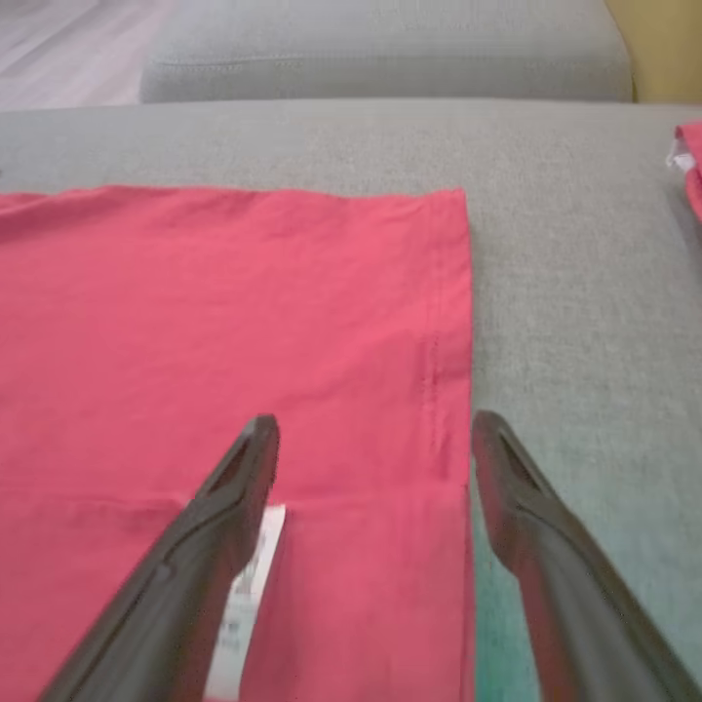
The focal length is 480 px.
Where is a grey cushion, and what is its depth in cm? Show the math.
Position in the image: (255, 50)
Edges: (150, 51), (625, 50)
Apparent size = sqrt((625 - 150)^2 + (51 - 50)^2) = 475 px
Real size: about 51.5 cm
Distance = focal length * real size / apparent size = 480 * 51.5 / 475 = 52.0 cm
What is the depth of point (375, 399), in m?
0.166
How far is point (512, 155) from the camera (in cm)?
26.4
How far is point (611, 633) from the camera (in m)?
0.057
